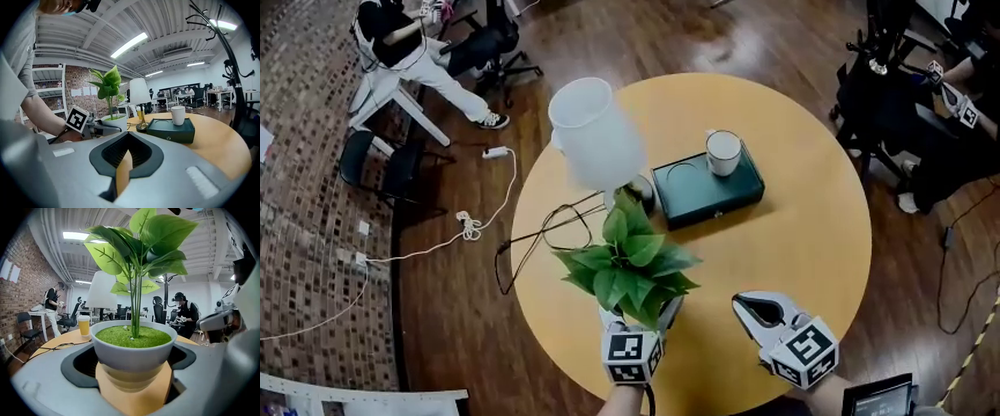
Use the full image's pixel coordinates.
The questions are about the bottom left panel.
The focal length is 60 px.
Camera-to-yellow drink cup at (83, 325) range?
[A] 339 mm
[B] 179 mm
[A]
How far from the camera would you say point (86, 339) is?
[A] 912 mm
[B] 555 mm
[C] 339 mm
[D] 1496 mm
[C]
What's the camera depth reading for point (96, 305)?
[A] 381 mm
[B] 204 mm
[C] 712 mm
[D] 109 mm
[B]
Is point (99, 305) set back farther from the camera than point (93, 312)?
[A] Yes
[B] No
[B]
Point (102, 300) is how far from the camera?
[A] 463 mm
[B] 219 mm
[B]
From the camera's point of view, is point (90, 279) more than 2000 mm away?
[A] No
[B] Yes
[B]
